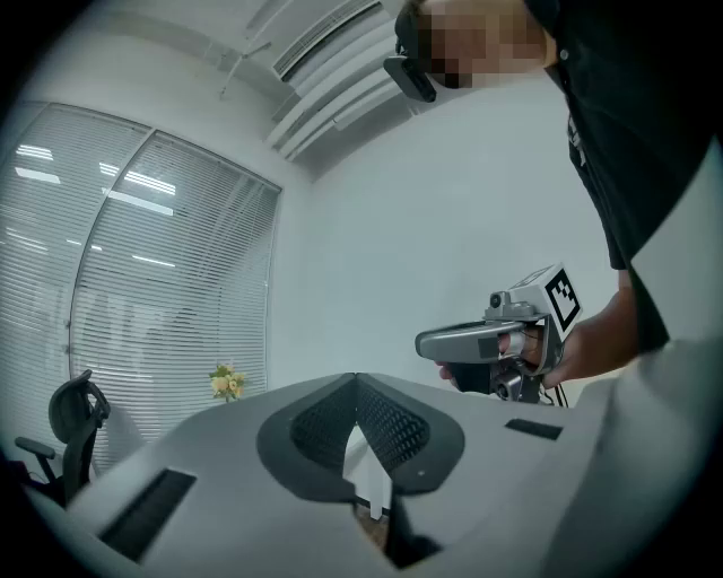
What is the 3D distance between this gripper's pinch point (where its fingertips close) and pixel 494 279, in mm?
740

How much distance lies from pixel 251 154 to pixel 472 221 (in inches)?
64.99

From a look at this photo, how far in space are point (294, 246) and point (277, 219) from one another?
24.9cm

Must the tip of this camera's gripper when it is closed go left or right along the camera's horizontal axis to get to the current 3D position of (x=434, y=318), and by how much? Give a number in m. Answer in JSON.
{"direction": "right", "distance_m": 0.320}

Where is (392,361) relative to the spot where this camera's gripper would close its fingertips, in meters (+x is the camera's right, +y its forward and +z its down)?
(0.148, 0.687, 0.305)

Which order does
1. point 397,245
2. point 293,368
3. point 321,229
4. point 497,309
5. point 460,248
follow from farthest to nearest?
1. point 321,229
2. point 293,368
3. point 397,245
4. point 460,248
5. point 497,309

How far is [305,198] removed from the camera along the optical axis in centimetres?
143.7

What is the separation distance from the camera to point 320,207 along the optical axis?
1.349 meters

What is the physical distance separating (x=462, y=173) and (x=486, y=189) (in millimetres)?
167

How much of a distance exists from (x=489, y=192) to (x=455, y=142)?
0.446m

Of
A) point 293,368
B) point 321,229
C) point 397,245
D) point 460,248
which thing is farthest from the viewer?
point 321,229

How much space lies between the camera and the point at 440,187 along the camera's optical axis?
0.793m

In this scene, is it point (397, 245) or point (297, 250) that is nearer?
point (397, 245)

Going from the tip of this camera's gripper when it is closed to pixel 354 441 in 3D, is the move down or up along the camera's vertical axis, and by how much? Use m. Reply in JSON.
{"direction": "down", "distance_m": 0.613}

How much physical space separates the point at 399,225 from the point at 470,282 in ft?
1.582

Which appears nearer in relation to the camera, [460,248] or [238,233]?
[460,248]

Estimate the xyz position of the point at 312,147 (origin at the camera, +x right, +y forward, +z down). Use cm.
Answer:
(-53.8, 152.0, -157.9)

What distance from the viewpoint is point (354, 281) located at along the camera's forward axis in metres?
1.007

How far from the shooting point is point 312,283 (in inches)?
47.94

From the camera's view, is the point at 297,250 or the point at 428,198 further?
the point at 297,250

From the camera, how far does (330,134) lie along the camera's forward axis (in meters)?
1.401

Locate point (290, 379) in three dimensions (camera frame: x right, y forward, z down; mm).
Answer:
(-484, 1047, 625)

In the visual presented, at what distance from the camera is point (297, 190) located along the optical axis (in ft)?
4.508

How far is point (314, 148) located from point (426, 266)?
184.6cm

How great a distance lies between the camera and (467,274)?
66.9cm

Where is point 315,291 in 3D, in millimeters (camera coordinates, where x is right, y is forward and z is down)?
(-321, 1181, 16)

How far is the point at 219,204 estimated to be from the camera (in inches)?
33.11
